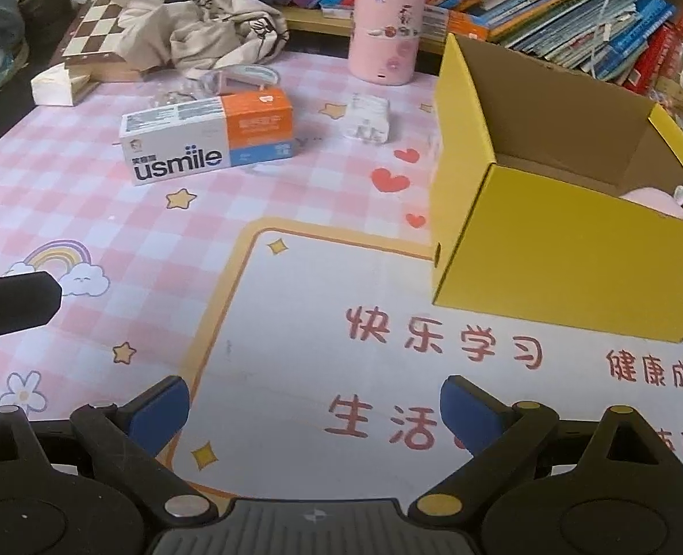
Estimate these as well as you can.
Query: farther from camera: the surface at <246, 7> than the surface at <261, 188>?
(a) No (b) Yes
Result: (b) Yes
Query: What's the distance to the surface at <502, 333> from the camera position?
(a) 61 centimetres (b) 28 centimetres
Result: (b) 28 centimetres
Query: Using depth, how far is the surface at <502, 333> from the surface at <610, 240>?
(a) 3 centimetres (b) 6 centimetres (c) 10 centimetres
Result: (c) 10 centimetres
Query: What's the length of the vector from the surface at <99, 438> to the surface at <584, 237>?
(a) 25 centimetres (b) 38 centimetres
Result: (a) 25 centimetres
Query: What's the distance from my viewpoint to the surface at <99, 438>?
(a) 7 centimetres (b) 15 centimetres
Result: (a) 7 centimetres
Query: The surface at <268, 90> vs the surface at <610, 240>: is the first one farther from the camera?
(a) No (b) Yes
Result: (b) Yes
Query: Range to the surface at <584, 237>?
(a) 8 centimetres (b) 14 centimetres (c) 5 centimetres (d) 23 centimetres
Result: (d) 23 centimetres
